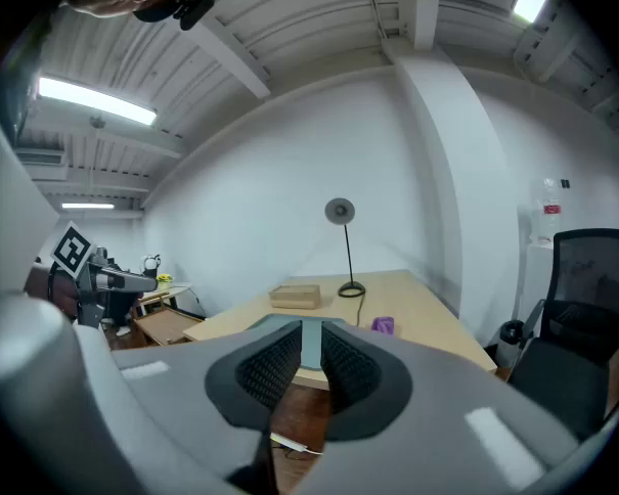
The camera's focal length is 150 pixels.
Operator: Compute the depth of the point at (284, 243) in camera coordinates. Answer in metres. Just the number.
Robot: 1.30
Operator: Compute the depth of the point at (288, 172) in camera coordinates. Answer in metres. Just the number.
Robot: 1.24
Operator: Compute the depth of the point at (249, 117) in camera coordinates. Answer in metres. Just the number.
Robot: 1.30
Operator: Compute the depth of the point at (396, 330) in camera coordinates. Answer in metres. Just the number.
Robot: 0.38
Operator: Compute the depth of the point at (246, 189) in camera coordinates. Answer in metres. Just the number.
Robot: 1.38
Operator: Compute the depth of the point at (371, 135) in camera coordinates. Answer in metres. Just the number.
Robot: 1.01
